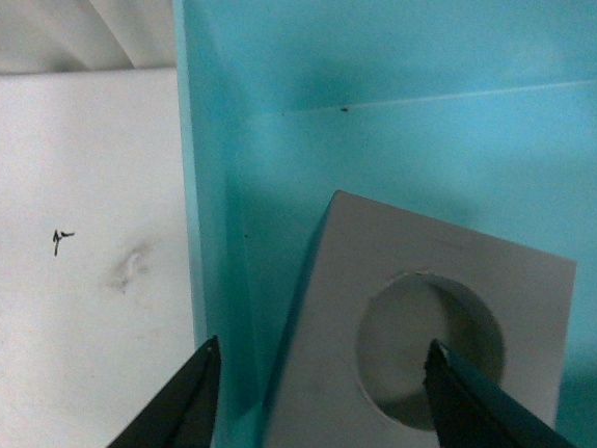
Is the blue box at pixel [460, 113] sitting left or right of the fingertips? right
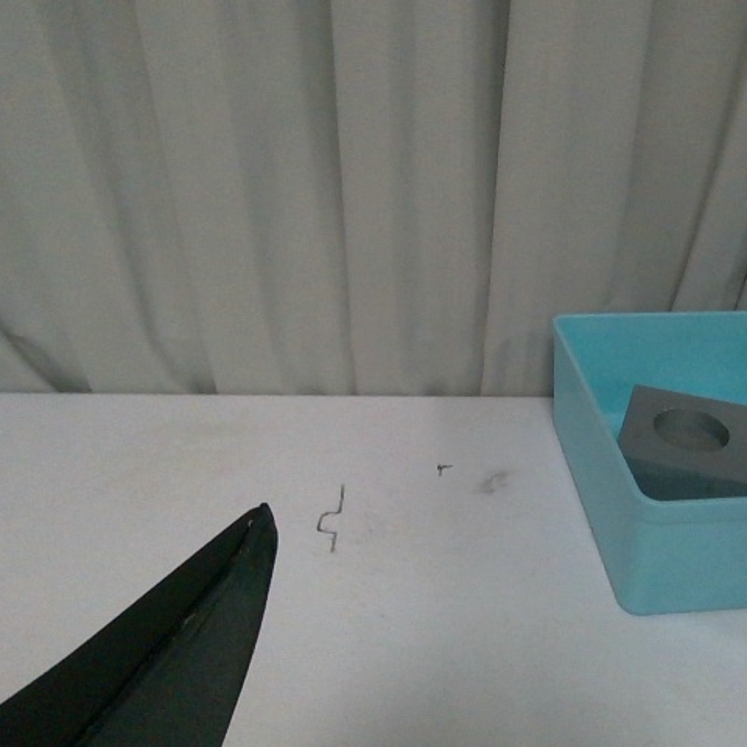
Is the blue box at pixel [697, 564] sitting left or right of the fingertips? right
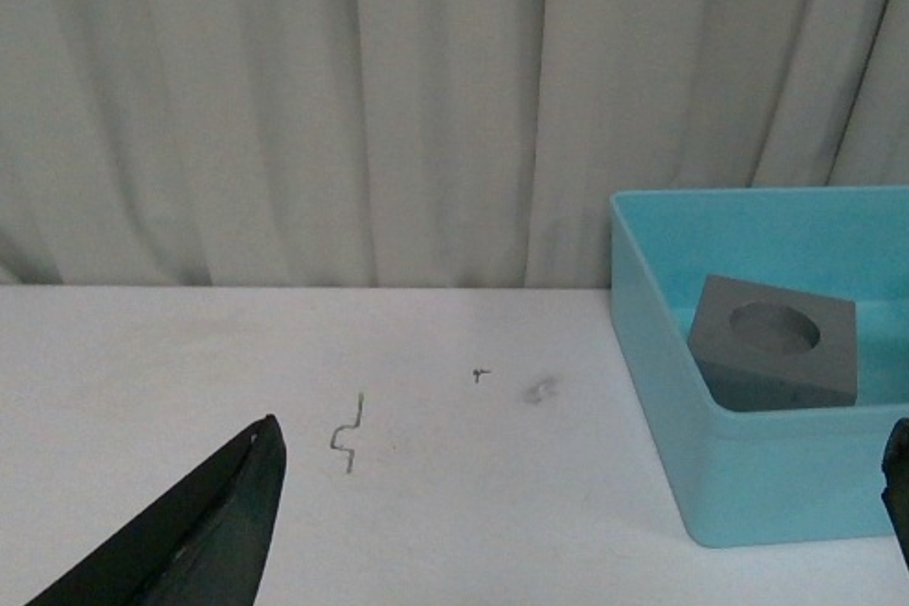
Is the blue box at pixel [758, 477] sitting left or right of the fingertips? right
